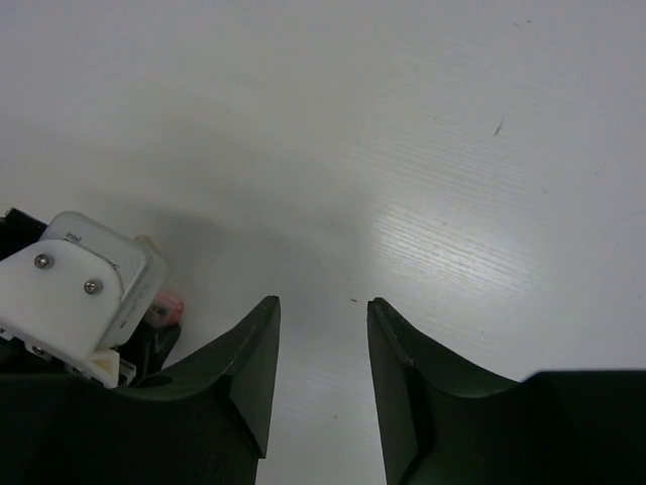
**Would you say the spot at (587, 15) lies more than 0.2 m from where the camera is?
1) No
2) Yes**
2

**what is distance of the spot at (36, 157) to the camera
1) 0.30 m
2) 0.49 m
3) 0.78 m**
1

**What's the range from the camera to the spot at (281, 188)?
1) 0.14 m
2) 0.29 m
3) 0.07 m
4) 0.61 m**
2

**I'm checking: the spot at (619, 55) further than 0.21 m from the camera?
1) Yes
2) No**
1

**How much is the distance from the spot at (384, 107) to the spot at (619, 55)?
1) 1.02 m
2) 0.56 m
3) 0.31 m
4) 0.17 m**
4

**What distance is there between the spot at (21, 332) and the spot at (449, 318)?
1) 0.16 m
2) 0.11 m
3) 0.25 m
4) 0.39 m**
3

